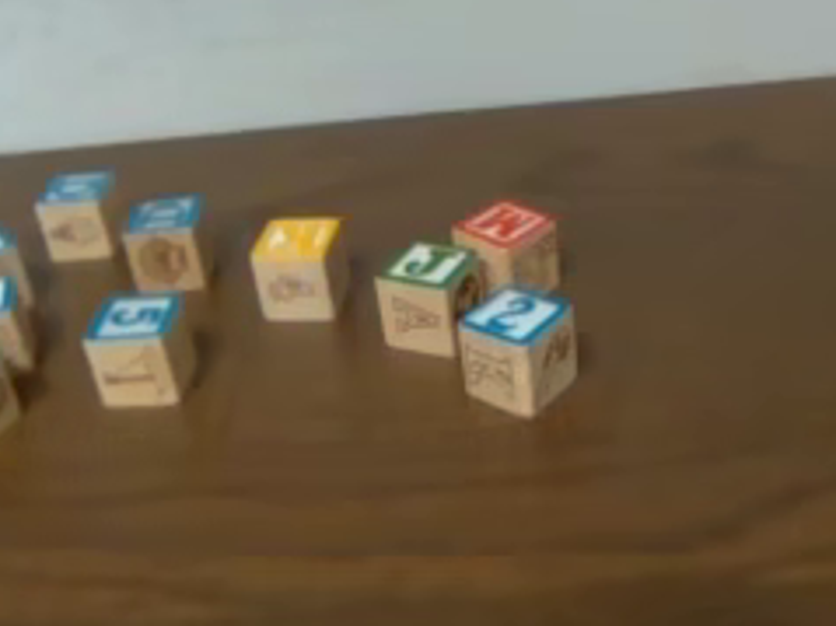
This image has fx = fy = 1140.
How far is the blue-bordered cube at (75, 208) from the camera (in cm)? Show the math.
True span ≈ 4.0 cm
Edge pixels: (75, 173), (75, 260)
Apparent span = 260 − 173 = 87 px
Depth = focal length × true span ÷ apparent span = 1140 × 4.0 ÷ 87 = 52.4 cm
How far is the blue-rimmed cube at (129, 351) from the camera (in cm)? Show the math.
True span ≈ 3.8 cm
Edge pixels: (85, 351), (194, 351)
Apparent span = 194 − 85 = 109 px
Depth = focal length × true span ÷ apparent span = 1140 × 3.8 ÷ 109 = 39.7 cm
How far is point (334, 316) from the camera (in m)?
0.452
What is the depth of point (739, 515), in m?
0.335
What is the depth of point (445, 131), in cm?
60.1
